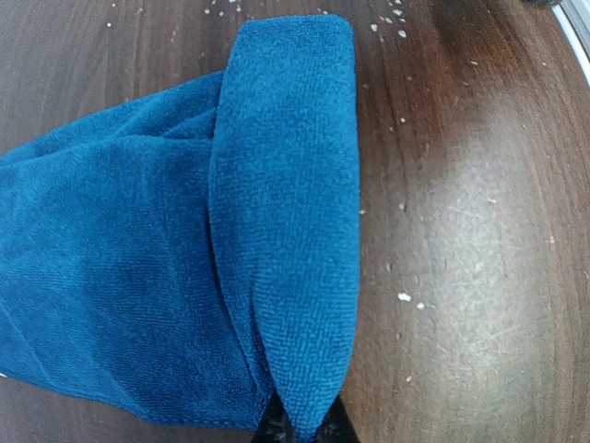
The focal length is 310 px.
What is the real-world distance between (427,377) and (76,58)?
0.265m

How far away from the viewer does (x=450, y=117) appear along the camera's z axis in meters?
0.112

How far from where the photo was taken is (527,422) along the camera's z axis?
93mm

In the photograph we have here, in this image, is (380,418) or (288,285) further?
(380,418)

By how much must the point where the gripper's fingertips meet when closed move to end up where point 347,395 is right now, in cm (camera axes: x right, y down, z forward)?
(1.6, 0.9, 1.3)

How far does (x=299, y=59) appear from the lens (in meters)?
0.087

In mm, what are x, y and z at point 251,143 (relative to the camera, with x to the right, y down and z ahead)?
(-14, -24, 84)

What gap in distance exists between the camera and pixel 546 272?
100mm

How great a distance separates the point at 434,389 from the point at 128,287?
0.403 feet

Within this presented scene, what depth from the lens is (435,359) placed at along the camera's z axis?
103 millimetres

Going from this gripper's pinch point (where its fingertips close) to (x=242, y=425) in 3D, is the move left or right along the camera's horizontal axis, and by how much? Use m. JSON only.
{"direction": "left", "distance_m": 0.024}

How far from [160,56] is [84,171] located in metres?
0.073

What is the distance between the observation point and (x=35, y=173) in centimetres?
11.6

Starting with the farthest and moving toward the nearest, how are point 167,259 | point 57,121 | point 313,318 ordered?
point 57,121 > point 167,259 > point 313,318

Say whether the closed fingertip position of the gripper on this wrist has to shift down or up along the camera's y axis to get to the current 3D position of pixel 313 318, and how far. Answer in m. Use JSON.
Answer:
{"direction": "up", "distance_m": 0.032}

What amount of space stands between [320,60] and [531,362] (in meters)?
0.140

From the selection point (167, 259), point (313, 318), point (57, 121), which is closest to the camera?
point (313, 318)

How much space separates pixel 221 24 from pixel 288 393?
0.535 ft

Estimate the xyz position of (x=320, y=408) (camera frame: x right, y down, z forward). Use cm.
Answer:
(0.4, 4.3, 6.7)

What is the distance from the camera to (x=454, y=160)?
0.362 ft

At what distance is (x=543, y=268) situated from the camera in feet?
0.330

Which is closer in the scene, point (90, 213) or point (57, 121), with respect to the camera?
point (90, 213)

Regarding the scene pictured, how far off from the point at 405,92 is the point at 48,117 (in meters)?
0.208

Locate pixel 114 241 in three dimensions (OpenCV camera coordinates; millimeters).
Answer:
(-73, 4, 105)

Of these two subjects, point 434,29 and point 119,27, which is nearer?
point 434,29

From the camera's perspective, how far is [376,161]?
0.114m

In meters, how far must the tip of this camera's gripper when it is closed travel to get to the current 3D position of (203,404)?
0.041
